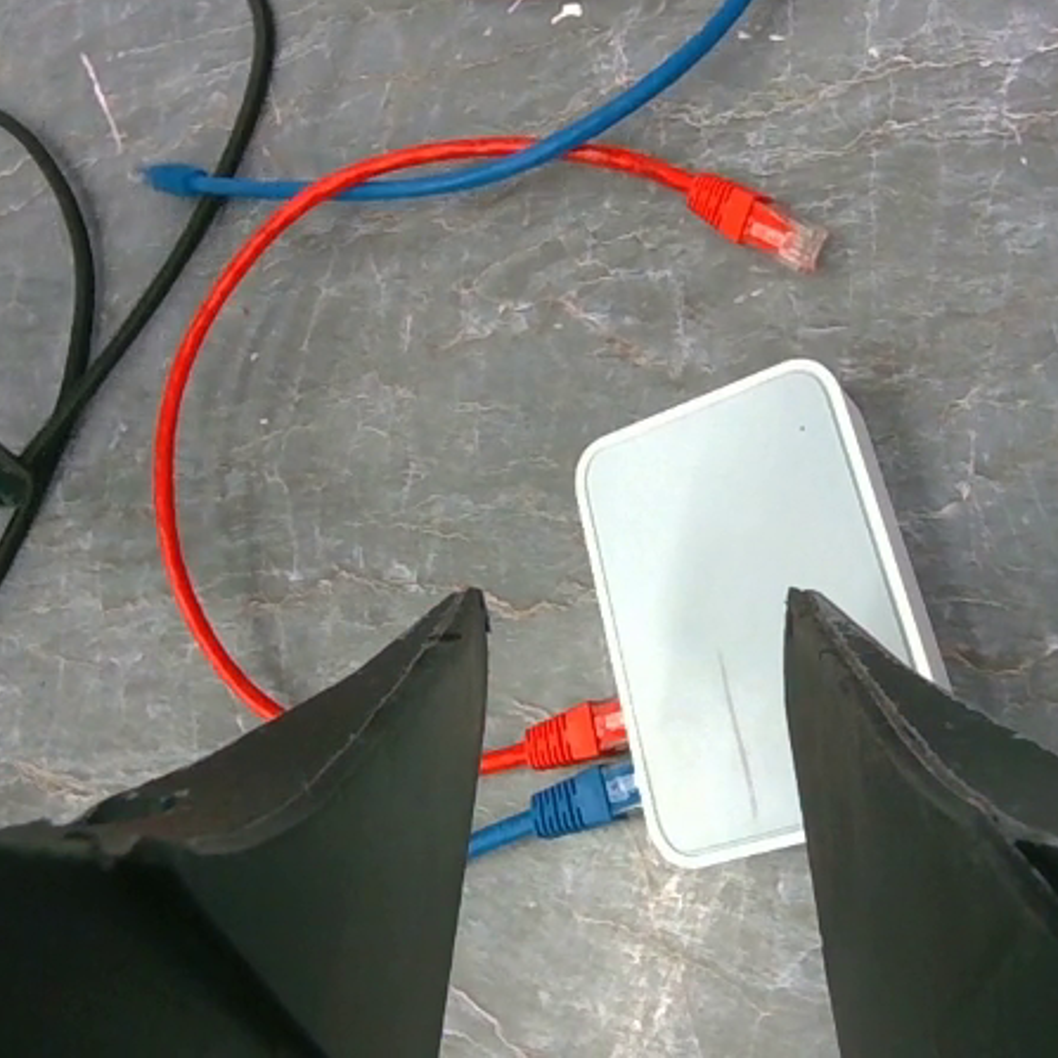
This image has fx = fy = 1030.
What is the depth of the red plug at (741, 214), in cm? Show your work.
Physical size ≈ 3.8 cm
Opposite edges: (692, 190), (817, 252)
Size in pixels = √((817 − 692)² + (252 − 190)²) = 140 px
Distance = focal length × physical size / size in pixels = 1030 × 3.8 / 140 = 28.0 cm
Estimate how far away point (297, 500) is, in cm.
32.5
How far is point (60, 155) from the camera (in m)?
0.433
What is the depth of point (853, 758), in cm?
9.8
